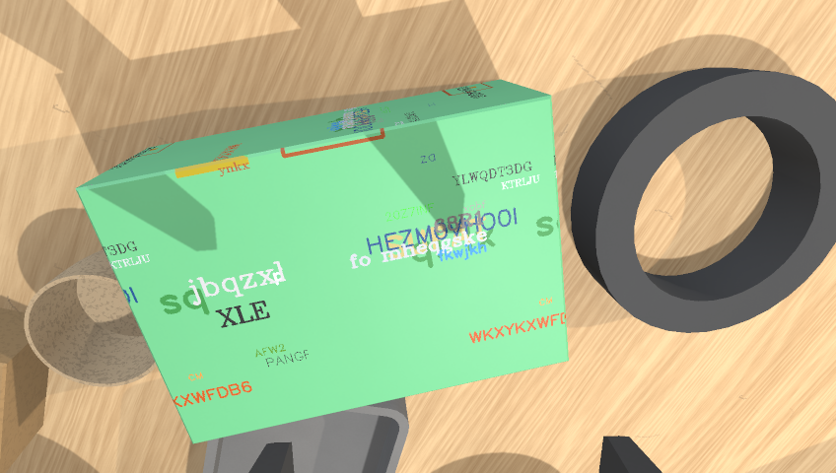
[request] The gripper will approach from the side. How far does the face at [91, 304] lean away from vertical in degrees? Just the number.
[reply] 90
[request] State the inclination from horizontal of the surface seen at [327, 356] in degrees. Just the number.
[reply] 0
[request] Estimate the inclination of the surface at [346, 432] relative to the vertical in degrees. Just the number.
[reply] 90
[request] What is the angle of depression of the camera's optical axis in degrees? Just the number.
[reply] 67
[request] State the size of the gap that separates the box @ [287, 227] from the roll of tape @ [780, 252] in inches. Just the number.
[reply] 1.0
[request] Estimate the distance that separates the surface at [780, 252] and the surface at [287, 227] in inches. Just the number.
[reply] 7.9
